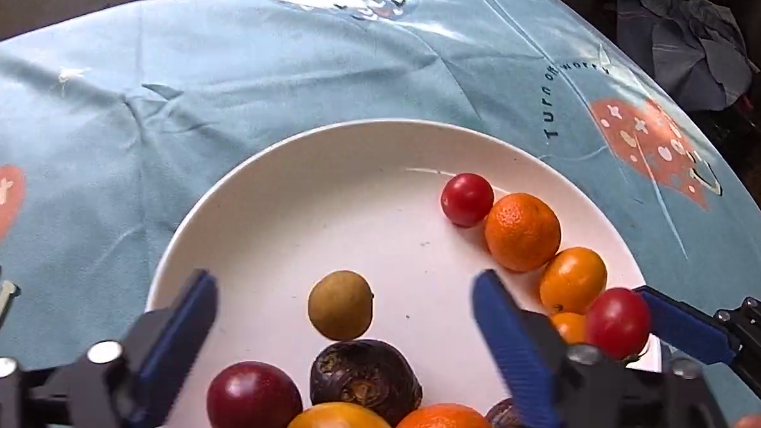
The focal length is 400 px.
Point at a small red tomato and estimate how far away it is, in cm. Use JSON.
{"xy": [467, 199], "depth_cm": 21.0}
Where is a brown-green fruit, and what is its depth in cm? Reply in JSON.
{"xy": [340, 304], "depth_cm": 13.8}
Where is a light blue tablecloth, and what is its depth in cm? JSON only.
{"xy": [99, 121], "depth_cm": 24.7}
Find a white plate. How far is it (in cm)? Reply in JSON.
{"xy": [279, 198], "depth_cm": 21.2}
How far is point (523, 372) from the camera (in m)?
0.07
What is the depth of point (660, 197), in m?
0.23
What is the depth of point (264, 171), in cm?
21.1
